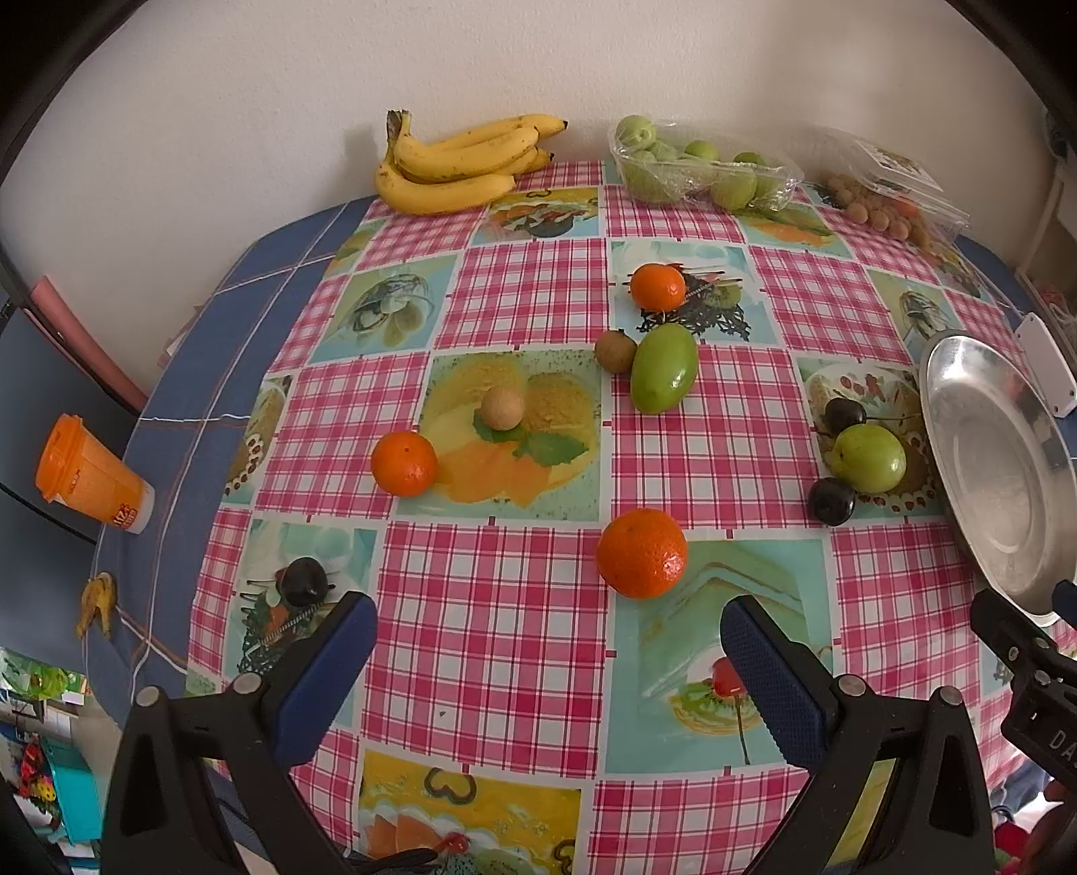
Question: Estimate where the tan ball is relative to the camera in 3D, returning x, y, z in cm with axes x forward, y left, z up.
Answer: (22.3, 2.4, 3.6)

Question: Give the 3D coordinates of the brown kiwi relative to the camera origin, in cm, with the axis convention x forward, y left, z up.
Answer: (22.8, -4.0, 7.0)

